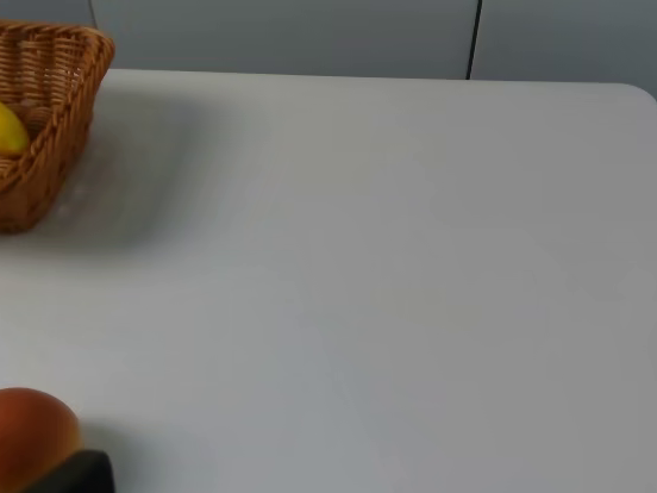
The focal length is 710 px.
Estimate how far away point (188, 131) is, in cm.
59.0
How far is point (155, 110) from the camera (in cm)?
60.7
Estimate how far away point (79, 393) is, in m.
0.42
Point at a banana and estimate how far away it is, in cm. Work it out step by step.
Location: (8, 139)
Edges: (9, 108), (9, 155)
Size in pixels = 155 - 108 = 47 px
Real size: about 3.3 cm
Depth = focal length * real size / size in pixels = 710 * 3.3 / 47 = 49.9 cm
